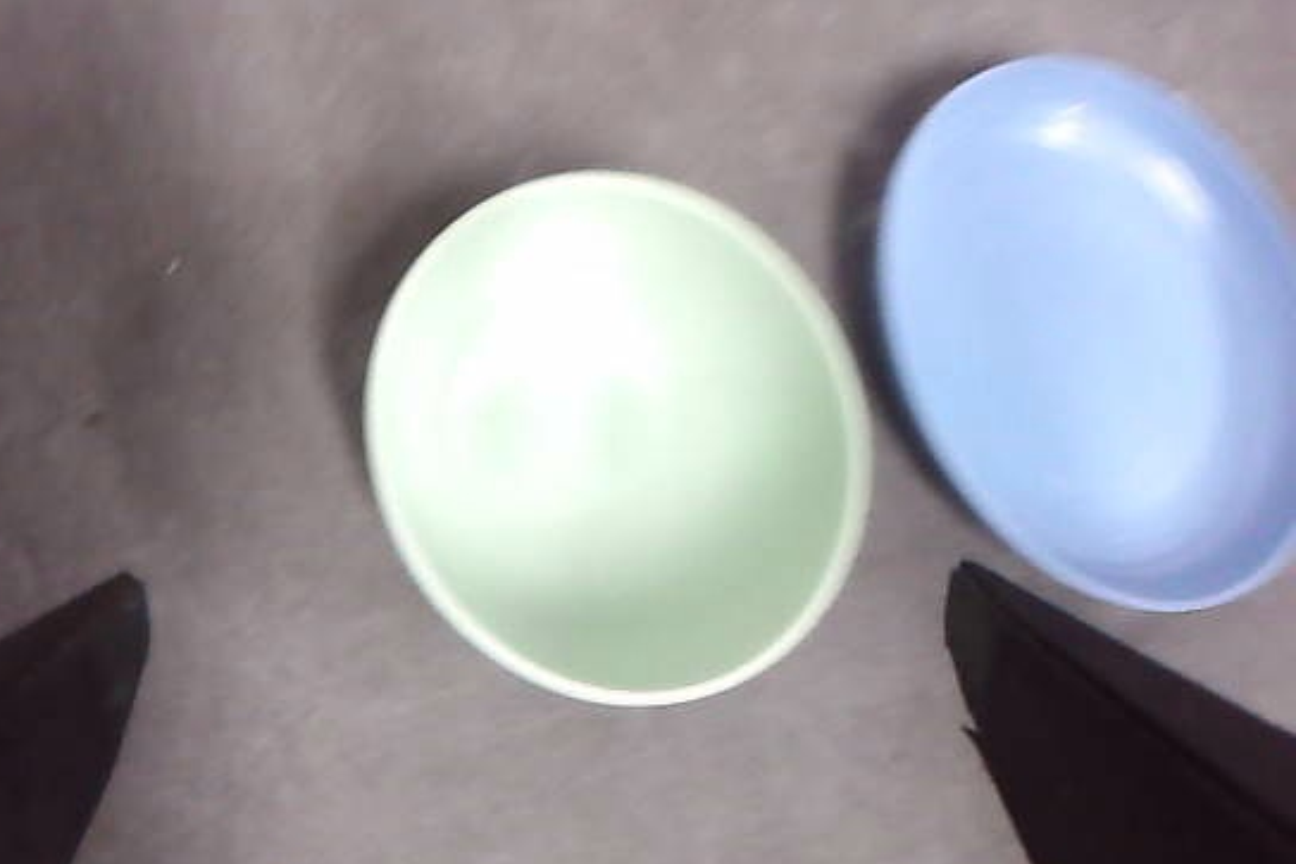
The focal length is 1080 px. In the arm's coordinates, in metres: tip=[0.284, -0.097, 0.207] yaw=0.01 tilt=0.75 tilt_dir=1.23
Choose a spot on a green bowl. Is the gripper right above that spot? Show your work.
Green bowl: pixel (615, 410)
Spot straight below the gripper: (343, 670)
Error right in the image ≈ 0.078 m
Error up in the image ≈ 0.077 m
Image right, in the arm's axes = (cos(yaw), sin(yaw)) = (cos(0.01), sin(0.01)) = (1.000, 0.010)
Image up, in the arm's axes = (-sin(yaw), cos(yaw)) = (-0.010, 1.000)
Move = error right × image right + error up × image up = 0.078 × (1.000, 0.010) + 0.077 × (-0.010, 1.000) = (0.077, 0.078) m
Target = tip + move = (0.284, -0.097) + (0.077, 0.078) = (0.361, -0.019) m
Length of the move = √(0.077² + 0.078²) = 0.110 m
Lined up (within 0.02 m)? 0.110 ≥ 0.02, so no
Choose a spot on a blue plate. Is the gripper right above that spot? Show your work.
Blue plate: pixel (1087, 260)
Spot straight below the gripper: (343, 670)
Error right in the image ≈ 0.265 m
Error up in the image ≈ 0.149 m
Image right, in the arm's axes = (cos(yaw), sin(yaw)) = (cos(0.01), sin(0.01)) = (1.000, 0.010)
Image up, in the arm's axes = (-sin(yaw), cos(yaw)) = (-0.010, 1.000)
Move = error right × image right + error up × image up = 0.265 × (1.000, 0.010) + 0.149 × (-0.010, 1.000) = (0.264, 0.152) m
Target = tip + move = (0.284, -0.097) + (0.264, 0.152) = (0.548, 0.055) m
Length of the move = √(0.264² + 0.152²) = 0.305 m
Lined up (within 0.02 m)? 0.305 ≥ 0.02, so no
